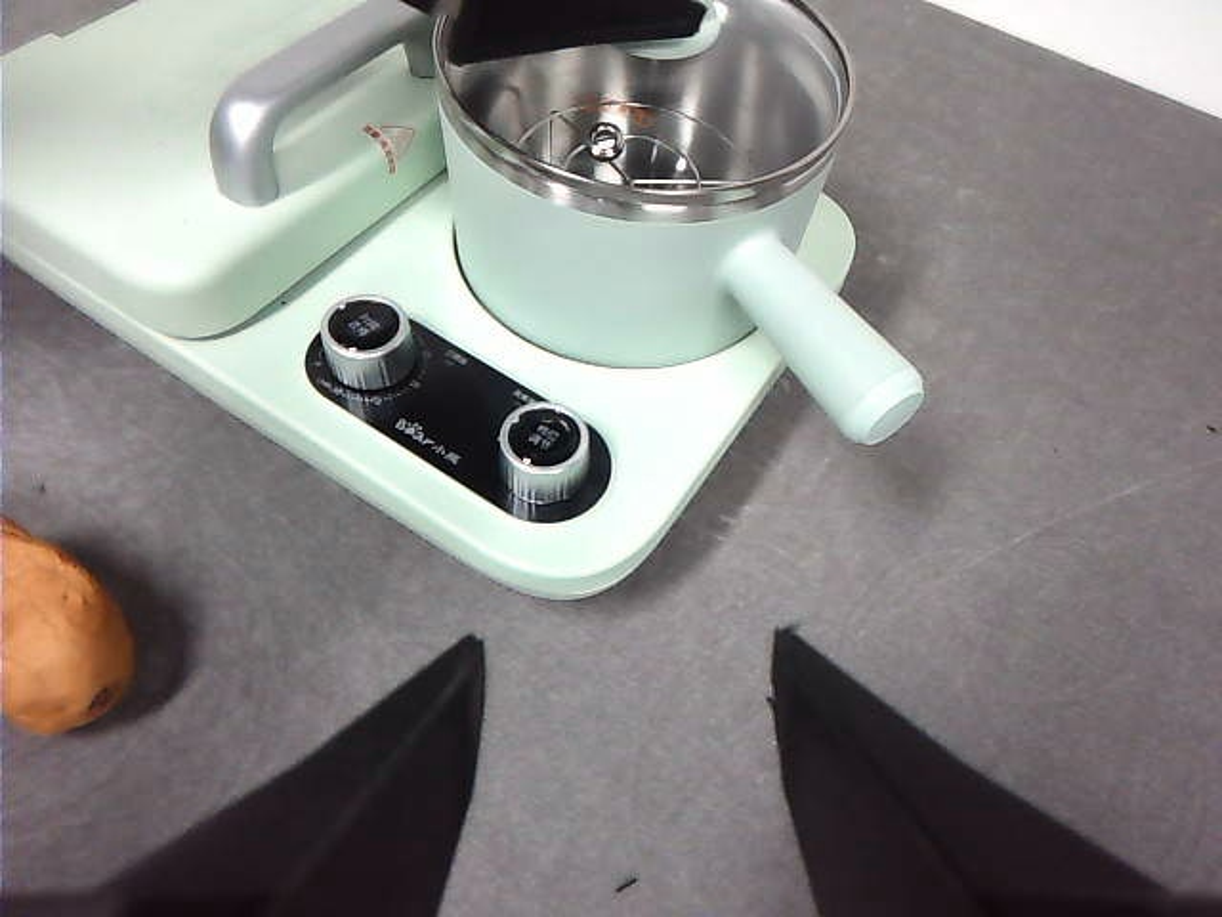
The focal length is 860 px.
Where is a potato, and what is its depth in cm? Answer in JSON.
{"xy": [69, 650], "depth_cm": 28.7}
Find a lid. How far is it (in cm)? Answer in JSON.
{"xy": [707, 125], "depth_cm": 37.1}
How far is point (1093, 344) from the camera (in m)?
0.469
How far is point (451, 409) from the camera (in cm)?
33.8
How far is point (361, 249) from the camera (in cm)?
38.0
